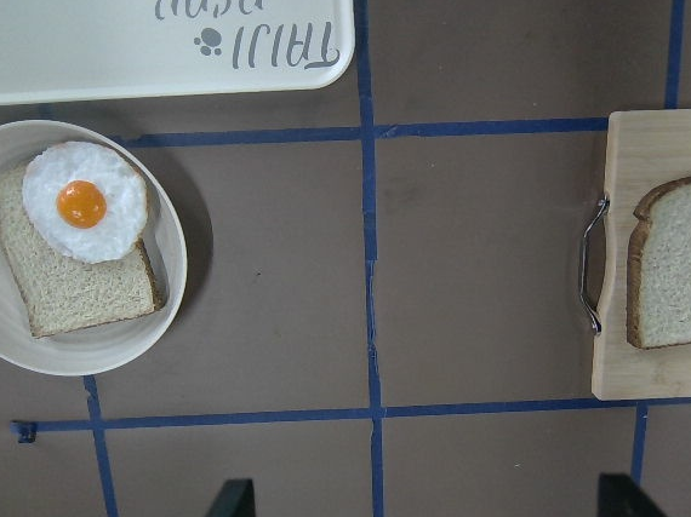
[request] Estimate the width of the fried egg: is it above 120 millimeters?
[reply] No
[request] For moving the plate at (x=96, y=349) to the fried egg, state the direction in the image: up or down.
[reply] Up
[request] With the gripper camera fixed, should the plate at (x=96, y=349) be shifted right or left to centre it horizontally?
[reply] Right
